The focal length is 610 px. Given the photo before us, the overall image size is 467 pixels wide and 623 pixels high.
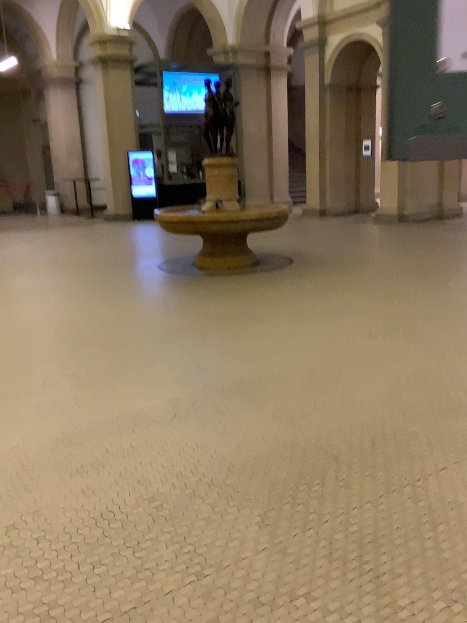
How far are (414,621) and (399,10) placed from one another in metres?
1.86

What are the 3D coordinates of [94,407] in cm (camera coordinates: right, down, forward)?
(-84, 58, 369)

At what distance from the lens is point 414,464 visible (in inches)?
113

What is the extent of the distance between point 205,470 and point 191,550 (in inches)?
24.3

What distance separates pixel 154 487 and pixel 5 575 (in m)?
0.73

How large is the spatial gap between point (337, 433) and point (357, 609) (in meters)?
1.31

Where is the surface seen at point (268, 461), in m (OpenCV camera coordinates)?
(0.17, 0.72, 2.96)

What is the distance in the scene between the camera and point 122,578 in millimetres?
2161

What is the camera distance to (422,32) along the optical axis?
0.60 m

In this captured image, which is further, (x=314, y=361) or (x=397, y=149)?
(x=314, y=361)

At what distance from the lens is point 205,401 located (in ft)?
12.3

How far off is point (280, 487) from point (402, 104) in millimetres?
2314

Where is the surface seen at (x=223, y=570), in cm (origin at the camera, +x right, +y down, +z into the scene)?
(-4, 92, 218)

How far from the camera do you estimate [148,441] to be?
10.6 feet

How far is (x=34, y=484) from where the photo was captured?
9.28 ft

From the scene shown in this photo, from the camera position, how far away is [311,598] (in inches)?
80.0

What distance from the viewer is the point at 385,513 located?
2.48 metres

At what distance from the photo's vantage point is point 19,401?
3814mm

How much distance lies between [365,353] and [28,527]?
9.02 ft
